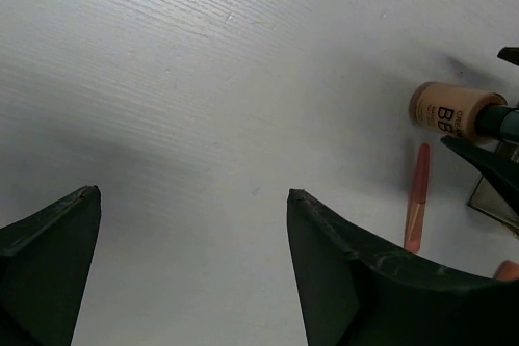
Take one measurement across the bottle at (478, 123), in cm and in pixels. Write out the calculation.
Actual size ≈ 3.4 cm
Edges: (475, 143), (484, 92)
Apparent size = √((484 − 475)² + (143 − 92)²) = 52 px
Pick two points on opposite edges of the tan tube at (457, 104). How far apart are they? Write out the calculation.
Actual size ≈ 3.3 cm
Edges: (449, 133), (462, 87)
Apparent size = √((462 − 449)² + (133 − 87)²) = 48 px
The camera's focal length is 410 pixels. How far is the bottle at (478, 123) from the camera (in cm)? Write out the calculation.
Distance = focal length × actual size ÷ apparent size = 410 × 3.4 ÷ 52 = 26.8 cm
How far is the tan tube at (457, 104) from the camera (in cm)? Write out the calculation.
Distance = focal length × actual size ÷ apparent size = 410 × 3.3 ÷ 48 = 28.2 cm
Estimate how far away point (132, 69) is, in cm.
24.8
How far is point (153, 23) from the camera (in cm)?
24.3
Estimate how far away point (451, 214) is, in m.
0.360
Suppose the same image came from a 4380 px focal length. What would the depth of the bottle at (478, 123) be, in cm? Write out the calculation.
Distance = focal length × actual size ÷ apparent size = 4380 × 3.4 ÷ 52 = 286.4 cm
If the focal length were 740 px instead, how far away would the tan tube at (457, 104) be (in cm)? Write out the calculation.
Distance = focal length × actual size ÷ apparent size = 740 × 3.3 ÷ 48 = 50.9 cm
